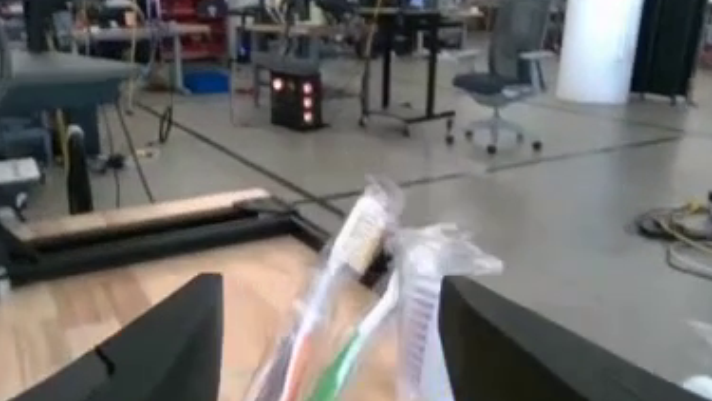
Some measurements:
Q1. i need the depth for point 175,50
Report lengths in m.
A1. 5.61 m

Q2. Please tell me the depth of point 268,37 as seen from the camera. Report lengths in m.
A2. 5.90 m

Q3. What distance separates point 397,113 from the camera (m)?
A3. 5.57 m

Q4. Give me the range from the camera to point 650,244. Report lengths in m.
A4. 3.20 m

Q5. please estimate depth for point 600,331
Report lengths in m.
A5. 2.36 m

